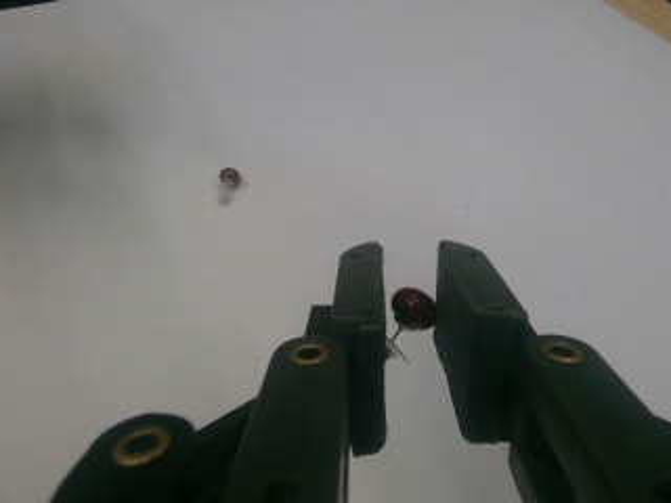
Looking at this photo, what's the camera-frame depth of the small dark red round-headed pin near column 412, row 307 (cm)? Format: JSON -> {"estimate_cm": 9.3}
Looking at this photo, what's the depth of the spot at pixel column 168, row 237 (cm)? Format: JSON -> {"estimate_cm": 23.7}
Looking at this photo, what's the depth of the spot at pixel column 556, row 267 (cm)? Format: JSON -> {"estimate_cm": 22.1}
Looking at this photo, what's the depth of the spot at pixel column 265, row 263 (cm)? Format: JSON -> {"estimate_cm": 22.6}
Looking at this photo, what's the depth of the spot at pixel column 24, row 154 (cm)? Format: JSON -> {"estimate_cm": 27.6}
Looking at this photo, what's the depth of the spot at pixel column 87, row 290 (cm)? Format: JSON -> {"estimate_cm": 21.9}
